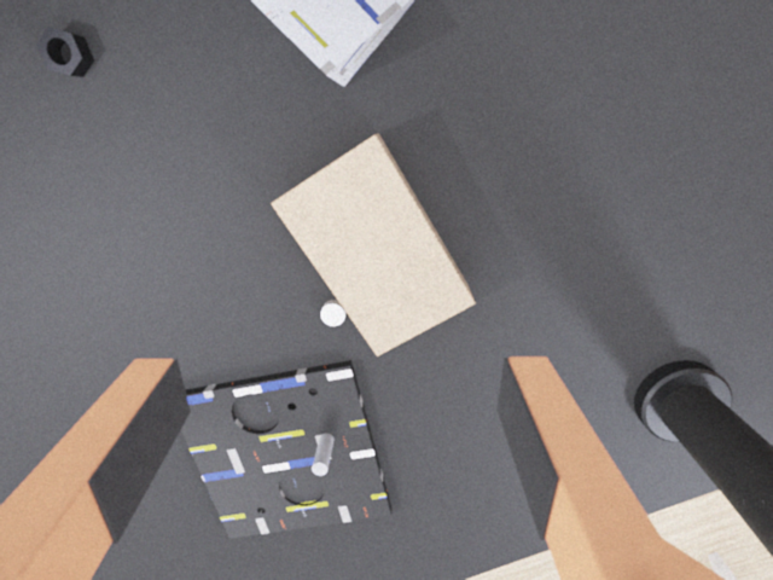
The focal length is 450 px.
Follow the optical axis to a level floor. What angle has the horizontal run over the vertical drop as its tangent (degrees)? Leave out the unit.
20

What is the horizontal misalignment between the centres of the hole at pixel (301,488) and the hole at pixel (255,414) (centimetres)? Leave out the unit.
11.1

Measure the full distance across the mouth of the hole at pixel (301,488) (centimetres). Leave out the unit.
5.3

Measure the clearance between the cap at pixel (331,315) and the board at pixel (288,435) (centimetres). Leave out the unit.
4.7

